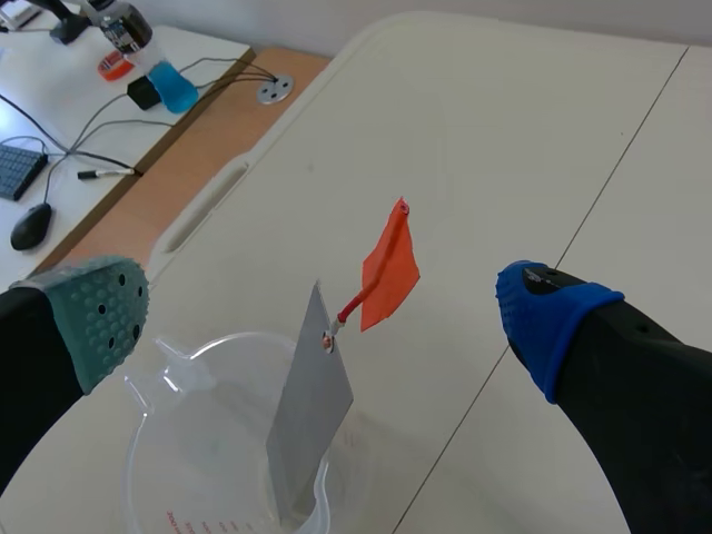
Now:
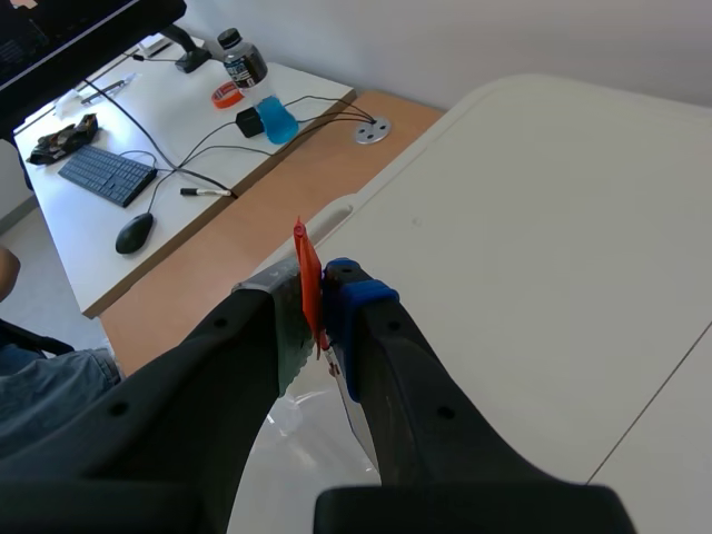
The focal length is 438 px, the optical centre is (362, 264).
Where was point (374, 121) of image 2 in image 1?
[276, 79]
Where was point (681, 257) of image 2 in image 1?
[554, 171]
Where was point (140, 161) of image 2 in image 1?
[26, 148]
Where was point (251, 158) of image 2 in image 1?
[151, 131]
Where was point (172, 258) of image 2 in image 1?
[80, 248]
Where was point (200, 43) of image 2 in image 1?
[76, 9]
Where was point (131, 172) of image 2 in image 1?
[17, 161]
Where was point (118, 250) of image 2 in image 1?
[15, 247]
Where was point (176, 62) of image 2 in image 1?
[50, 33]
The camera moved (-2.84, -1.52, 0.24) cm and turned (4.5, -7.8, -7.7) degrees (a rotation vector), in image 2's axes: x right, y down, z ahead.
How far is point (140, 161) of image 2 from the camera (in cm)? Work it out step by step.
Same point in image 1: (26, 148)
Lens distortion: small
Without the rotation = (26, 148) rotated by (-4.5, 7.8, 7.7) degrees = (131, 157)
Parallax in x = 131 - 140 = -9 px, too small to triangulate
Estimated depth ≈ 105.7 cm
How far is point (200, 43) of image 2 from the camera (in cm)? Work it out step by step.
Same point in image 1: (76, 9)
Lens distortion: small
Without the rotation = (76, 9) rotated by (-4.5, 7.8, 7.7) degrees = (194, 40)
Parallax in x = 194 - 200 = -6 px, too small to triangulate
Estimated depth ≈ 141.1 cm
